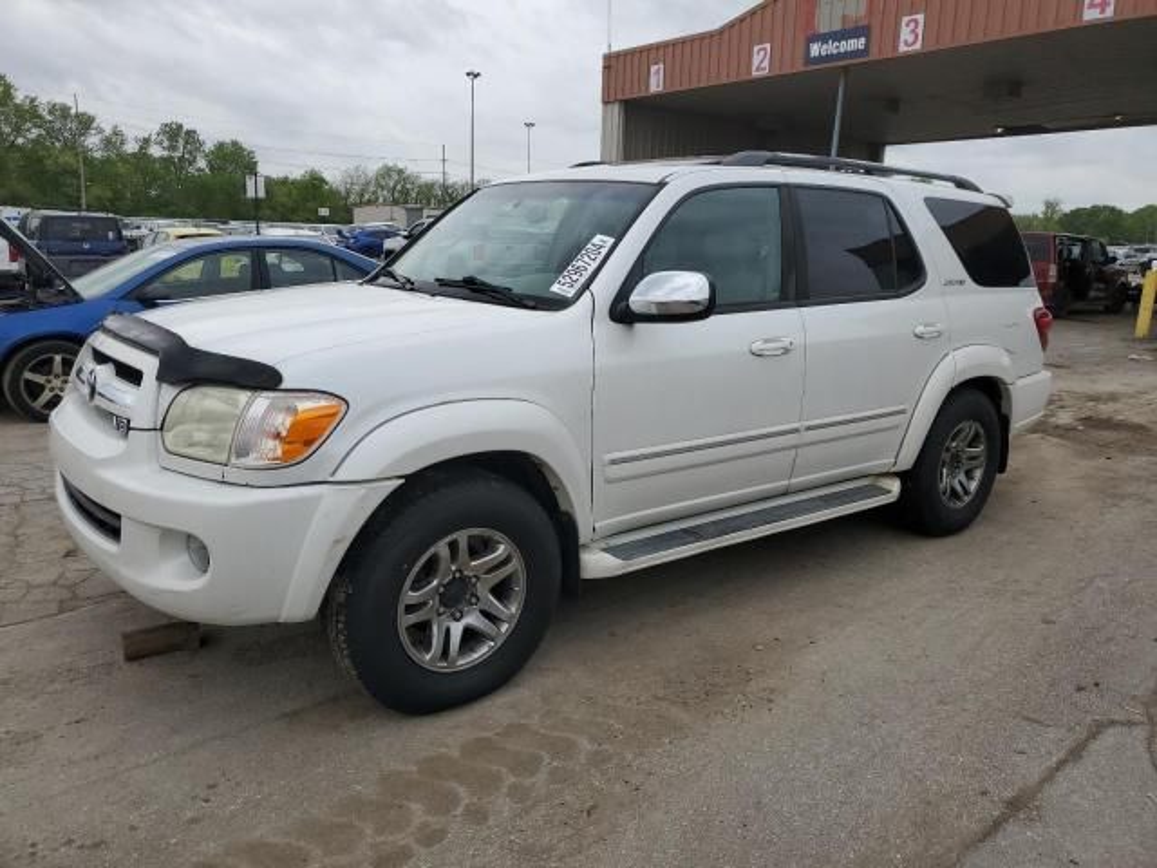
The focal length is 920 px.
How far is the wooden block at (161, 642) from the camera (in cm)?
344.1
